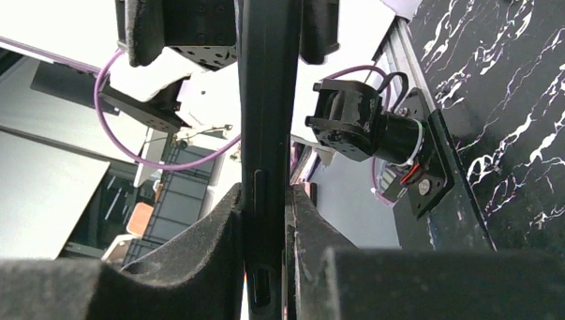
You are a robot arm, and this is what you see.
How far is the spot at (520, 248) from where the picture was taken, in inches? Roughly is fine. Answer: 13 in
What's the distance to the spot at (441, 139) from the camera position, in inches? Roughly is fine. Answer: 19 in
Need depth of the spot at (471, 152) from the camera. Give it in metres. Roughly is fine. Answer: 0.42 m
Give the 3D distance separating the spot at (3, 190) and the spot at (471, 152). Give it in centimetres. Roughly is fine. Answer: 313 cm
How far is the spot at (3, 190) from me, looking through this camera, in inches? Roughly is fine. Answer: 108 in
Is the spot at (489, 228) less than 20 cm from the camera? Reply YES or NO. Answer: NO
